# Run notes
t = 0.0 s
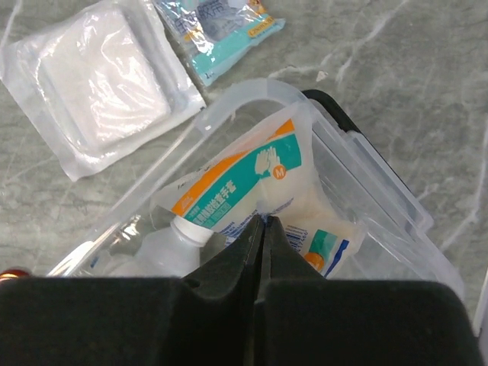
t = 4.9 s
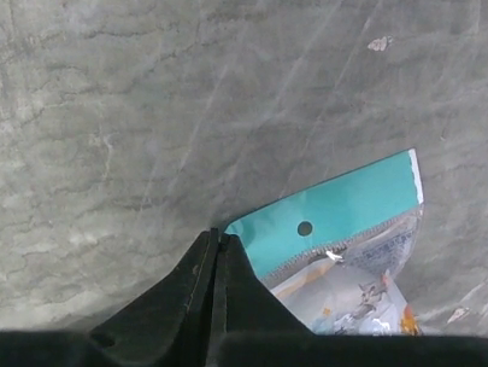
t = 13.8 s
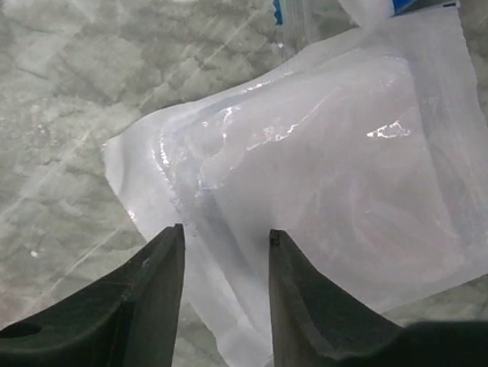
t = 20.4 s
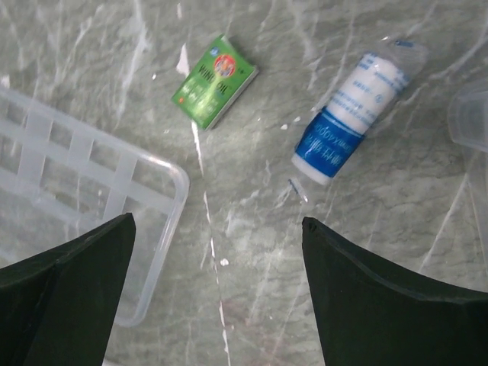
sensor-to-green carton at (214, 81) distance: 9.1 inches.
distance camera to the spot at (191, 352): 12.0 inches.
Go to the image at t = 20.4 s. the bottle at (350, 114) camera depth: 8.0 inches.
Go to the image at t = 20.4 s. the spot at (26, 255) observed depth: 13.0 inches.
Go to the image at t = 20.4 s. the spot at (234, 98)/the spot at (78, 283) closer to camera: The spot at (78, 283).
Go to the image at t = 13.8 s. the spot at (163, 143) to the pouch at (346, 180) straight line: 2.2 inches.
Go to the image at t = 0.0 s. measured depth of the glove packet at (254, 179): 5.6 inches.
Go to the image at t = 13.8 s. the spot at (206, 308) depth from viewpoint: 6.7 inches.
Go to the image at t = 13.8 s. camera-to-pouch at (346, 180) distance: 5.8 inches.
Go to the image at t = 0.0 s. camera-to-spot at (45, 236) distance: 10.5 inches.
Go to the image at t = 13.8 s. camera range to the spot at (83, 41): 5.6 inches.
